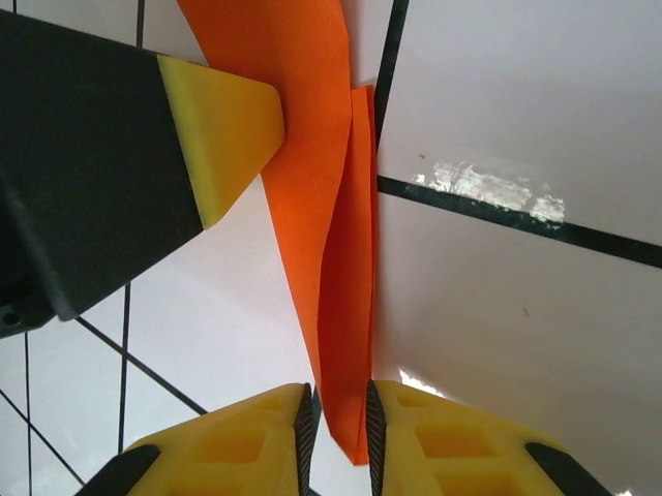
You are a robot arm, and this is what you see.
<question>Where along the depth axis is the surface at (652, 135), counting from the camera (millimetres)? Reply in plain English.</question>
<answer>Along the camera's viewing axis, the surface at (652, 135) is 72 millimetres out.</answer>
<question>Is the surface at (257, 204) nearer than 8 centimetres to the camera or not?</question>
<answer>nope</answer>
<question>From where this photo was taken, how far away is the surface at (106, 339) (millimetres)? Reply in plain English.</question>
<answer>Relative to the camera, the surface at (106, 339) sits at a depth of 189 millimetres.</answer>
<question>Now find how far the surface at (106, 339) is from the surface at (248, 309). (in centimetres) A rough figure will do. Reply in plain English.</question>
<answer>The distance separating the surface at (248, 309) and the surface at (106, 339) is roughly 10 centimetres.</answer>
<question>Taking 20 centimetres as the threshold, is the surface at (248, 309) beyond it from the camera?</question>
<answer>nope</answer>
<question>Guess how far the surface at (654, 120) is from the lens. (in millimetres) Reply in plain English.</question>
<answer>The estimated depth of the surface at (654, 120) from the camera is 71 millimetres.</answer>
